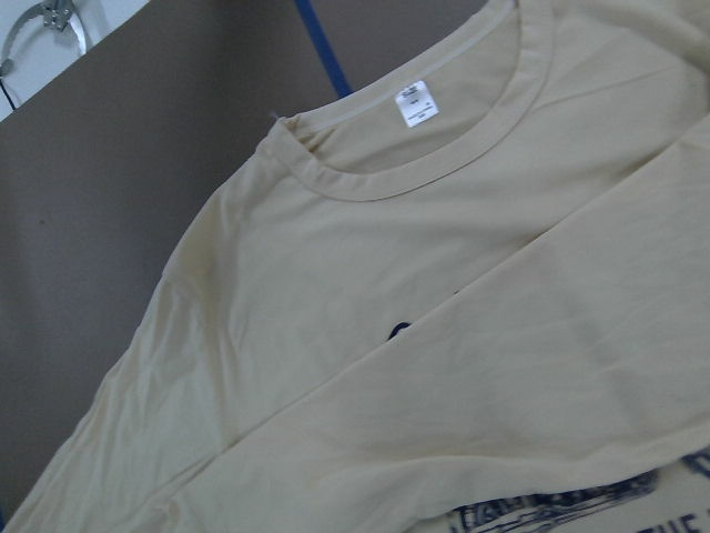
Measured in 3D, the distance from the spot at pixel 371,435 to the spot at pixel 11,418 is thirty-one centimetres.
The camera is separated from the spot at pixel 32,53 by sixty-two centimetres.
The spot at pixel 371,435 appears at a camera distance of thirty-one centimetres.
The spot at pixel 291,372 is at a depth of thirty-four centimetres.
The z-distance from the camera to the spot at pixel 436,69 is thirty-three centimetres.
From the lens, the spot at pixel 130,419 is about thirty-eight centimetres away.
